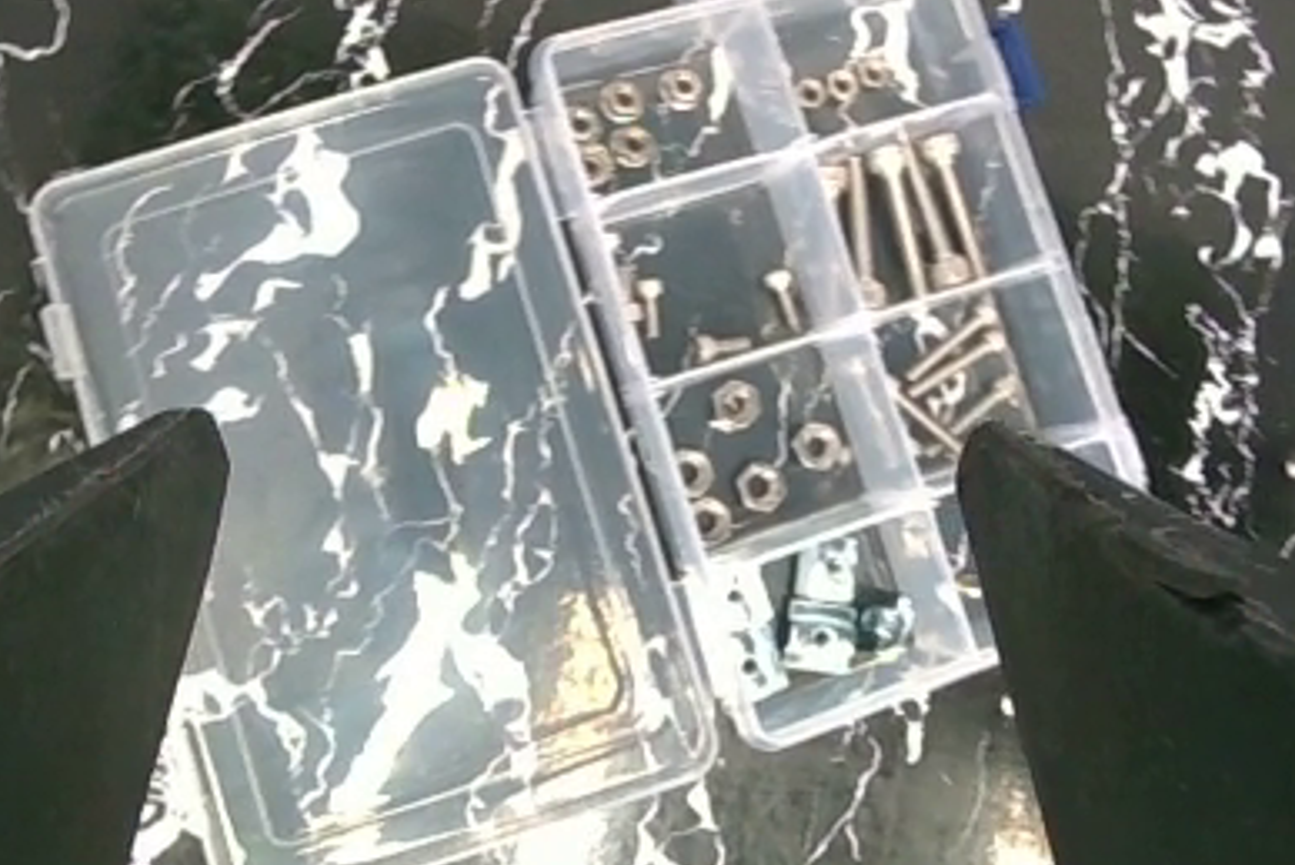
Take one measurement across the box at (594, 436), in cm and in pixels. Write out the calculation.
True size ≈ 21.2 cm
Endpoints: (467, 64), (707, 762)
Size in the image = √((707 - 467)² + (762 - 64)²) = 738 px
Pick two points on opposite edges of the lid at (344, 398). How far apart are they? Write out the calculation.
True size ≈ 21.0 cm
Endpoints: (260, 121), (479, 843)
Size in the image = √((479 - 260)² + (843 - 121)²) = 754 px
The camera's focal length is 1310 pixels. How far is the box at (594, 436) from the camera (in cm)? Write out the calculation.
Depth = focal length · true size / size in the image = 1310 · 21.2 / 738 = 37.6 cm
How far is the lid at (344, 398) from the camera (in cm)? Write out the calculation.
Depth = focal length · true size / size in the image = 1310 · 21.0 / 754 = 36.5 cm
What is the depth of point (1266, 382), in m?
0.42
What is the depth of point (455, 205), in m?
0.38
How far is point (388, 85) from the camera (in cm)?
37.9
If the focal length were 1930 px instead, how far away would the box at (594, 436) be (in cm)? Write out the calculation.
Depth = focal length · true size / size in the image = 1930 · 21.2 / 738 = 55.4 cm
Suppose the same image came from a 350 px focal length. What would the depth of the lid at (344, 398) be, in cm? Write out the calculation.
Depth = focal length · true size / size in the image = 350 · 21.0 / 754 = 9.7 cm
